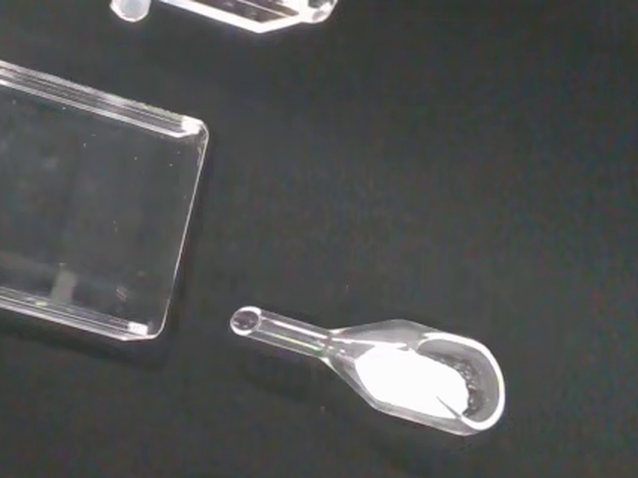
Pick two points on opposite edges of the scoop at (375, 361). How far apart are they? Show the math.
Actual size ≈ 10.7 cm
Opposite edges: (230, 319), (506, 399)
Size in pixels = √((506 - 230)² + (399 - 319)²) = 287 px
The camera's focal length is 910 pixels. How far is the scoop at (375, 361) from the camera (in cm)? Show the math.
Depth = focal length × actual size / size in pixels = 910 × 10.7 / 287 = 33.9 cm
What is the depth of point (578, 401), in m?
0.367
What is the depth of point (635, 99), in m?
0.437
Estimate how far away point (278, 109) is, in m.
0.389
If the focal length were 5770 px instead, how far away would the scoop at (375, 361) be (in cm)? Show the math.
Depth = focal length × actual size / size in pixels = 5770 × 10.7 / 287 = 215.1 cm
